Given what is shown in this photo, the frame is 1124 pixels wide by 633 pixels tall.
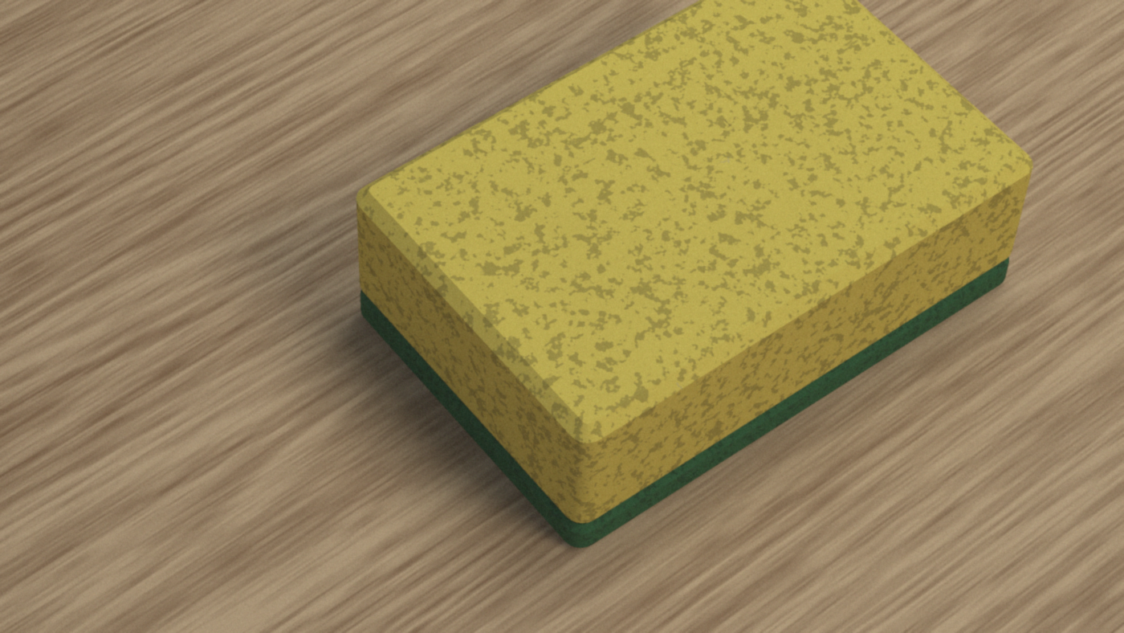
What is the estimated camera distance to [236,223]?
1.583ft

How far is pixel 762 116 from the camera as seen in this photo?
459 mm

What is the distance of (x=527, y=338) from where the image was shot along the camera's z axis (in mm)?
431

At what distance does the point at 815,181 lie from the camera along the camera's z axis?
17.76 inches

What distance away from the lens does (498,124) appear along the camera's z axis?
1.497 ft

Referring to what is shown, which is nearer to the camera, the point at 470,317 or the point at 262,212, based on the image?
the point at 470,317

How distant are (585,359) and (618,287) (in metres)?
0.015

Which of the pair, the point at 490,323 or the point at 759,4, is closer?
the point at 490,323

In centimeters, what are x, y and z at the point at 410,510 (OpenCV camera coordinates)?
(-2.3, 3.0, 44.9)

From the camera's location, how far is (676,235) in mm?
444

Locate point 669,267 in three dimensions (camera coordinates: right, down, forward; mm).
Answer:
(16, -7, 440)

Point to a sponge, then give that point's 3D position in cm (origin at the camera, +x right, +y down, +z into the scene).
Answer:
[685,247], at (1.9, -1.1, 44.2)

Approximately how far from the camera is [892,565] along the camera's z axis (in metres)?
0.446

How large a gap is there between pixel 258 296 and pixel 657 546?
3.13 inches

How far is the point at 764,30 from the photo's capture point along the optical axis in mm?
470

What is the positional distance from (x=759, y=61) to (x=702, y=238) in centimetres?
3.8

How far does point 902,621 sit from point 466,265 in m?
0.085
